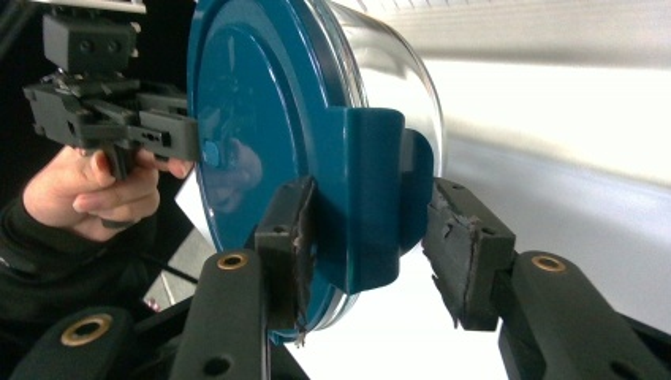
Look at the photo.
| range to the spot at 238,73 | 15 cm |
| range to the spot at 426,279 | 28 cm |
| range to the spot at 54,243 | 31 cm |
